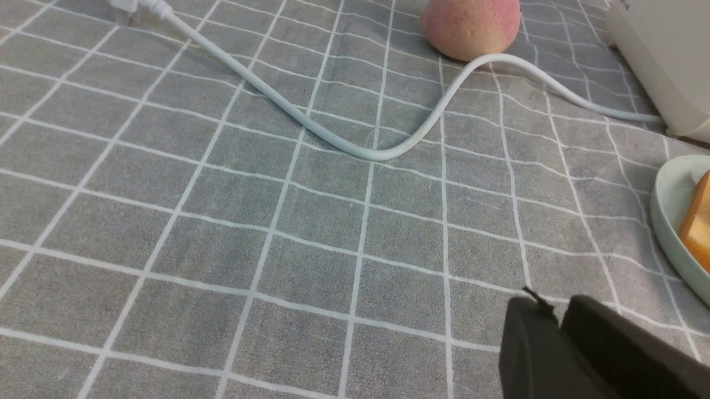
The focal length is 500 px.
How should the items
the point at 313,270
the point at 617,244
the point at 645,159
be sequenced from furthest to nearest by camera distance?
the point at 645,159
the point at 617,244
the point at 313,270

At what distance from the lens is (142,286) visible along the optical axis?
0.208m

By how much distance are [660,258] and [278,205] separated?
235 millimetres

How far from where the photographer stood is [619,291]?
0.939ft

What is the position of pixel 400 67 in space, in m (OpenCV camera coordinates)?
(0.034, -0.112, 0.408)

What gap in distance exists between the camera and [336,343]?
21.8 centimetres

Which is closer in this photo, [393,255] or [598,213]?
[393,255]

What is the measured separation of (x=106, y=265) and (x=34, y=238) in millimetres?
31

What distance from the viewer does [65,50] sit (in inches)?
11.58

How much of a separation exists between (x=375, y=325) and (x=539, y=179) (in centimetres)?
18.9

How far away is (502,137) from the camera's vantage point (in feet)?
1.243

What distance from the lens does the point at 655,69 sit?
0.450 meters

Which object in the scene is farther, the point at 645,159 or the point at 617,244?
the point at 645,159

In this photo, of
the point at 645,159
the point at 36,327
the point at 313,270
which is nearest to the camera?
the point at 36,327

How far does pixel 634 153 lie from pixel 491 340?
231 millimetres

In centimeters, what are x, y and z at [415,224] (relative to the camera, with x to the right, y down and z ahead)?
(3.2, 1.1, 28.6)

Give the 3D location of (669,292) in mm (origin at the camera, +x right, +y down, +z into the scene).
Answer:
(180, 50, 291)

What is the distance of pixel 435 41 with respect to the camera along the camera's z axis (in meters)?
0.418

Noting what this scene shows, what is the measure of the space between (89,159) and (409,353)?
0.179 metres

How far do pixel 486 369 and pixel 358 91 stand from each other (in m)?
0.214

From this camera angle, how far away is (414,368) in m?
0.222

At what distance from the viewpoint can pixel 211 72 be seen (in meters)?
0.324

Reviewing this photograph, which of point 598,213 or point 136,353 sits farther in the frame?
point 598,213
